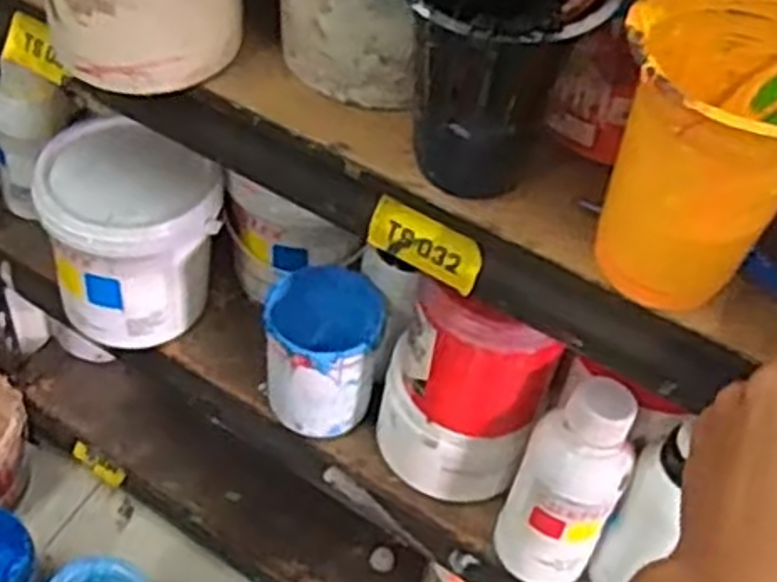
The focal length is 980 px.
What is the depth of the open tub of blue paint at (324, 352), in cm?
65.0
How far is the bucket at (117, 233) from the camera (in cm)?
69.8
